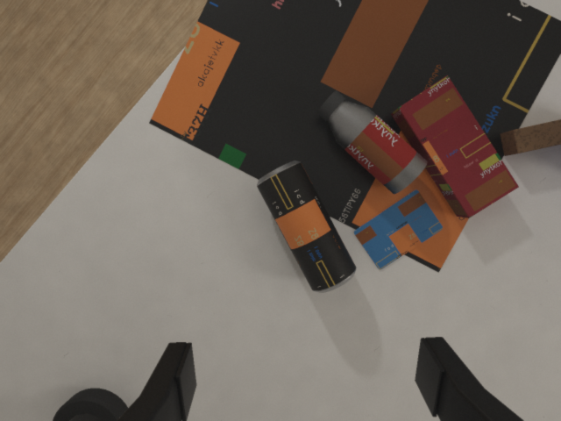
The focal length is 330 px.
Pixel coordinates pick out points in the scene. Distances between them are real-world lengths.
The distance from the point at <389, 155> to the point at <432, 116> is 7 cm.
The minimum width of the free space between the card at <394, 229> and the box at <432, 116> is 2 cm.
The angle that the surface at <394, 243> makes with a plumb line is 90 degrees.
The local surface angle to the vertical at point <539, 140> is 90 degrees.
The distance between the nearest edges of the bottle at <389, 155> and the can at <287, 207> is 4 cm.
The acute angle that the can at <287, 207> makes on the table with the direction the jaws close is 63 degrees.
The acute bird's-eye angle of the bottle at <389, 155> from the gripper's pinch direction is 43 degrees.
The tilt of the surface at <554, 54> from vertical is 89 degrees.
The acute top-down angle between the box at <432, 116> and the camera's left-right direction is 57 degrees.
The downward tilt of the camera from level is 86 degrees.
